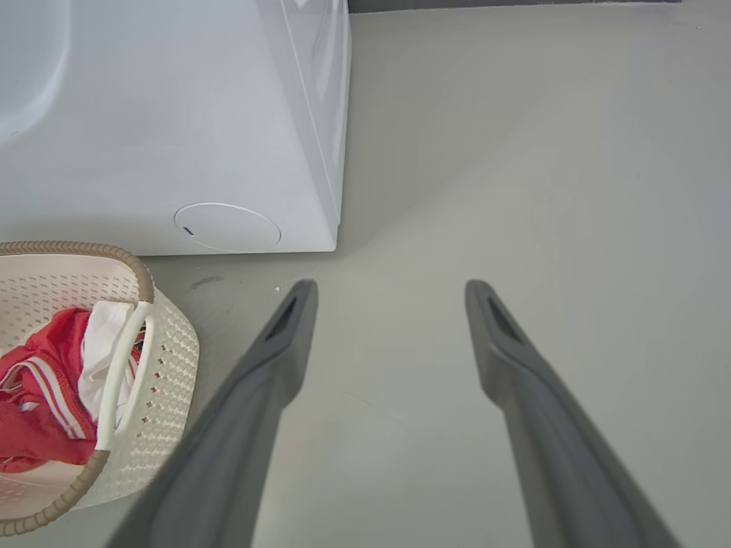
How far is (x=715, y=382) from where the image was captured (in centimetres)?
38.9

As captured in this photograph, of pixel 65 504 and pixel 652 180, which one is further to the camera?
pixel 652 180

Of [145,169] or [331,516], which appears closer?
[145,169]

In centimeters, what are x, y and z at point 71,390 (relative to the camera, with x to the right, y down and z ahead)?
(-31.1, 12.4, 40.4)

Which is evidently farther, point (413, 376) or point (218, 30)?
point (413, 376)

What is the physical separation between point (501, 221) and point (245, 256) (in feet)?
1.158

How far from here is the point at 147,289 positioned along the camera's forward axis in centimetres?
34.2

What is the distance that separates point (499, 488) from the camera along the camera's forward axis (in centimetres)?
37.7

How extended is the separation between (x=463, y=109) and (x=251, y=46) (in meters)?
0.445

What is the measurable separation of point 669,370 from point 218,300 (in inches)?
21.63

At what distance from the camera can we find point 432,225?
513 mm

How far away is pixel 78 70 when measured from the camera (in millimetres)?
248

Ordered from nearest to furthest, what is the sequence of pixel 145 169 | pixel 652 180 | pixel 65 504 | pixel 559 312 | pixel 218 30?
pixel 218 30
pixel 65 504
pixel 145 169
pixel 559 312
pixel 652 180

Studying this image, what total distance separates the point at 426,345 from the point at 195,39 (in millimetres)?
361

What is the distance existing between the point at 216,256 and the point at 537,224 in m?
0.439

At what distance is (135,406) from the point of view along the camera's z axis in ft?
1.031

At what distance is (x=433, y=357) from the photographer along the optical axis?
0.440 meters

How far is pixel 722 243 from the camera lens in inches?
17.84

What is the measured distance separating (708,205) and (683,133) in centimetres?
13.1

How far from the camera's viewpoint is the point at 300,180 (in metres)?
0.353

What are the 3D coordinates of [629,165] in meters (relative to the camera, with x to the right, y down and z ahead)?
(0.381, -0.158, 0.517)

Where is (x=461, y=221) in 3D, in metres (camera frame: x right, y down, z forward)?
(0.131, -0.073, 0.511)

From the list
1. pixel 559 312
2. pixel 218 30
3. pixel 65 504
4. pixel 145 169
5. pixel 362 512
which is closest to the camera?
pixel 218 30
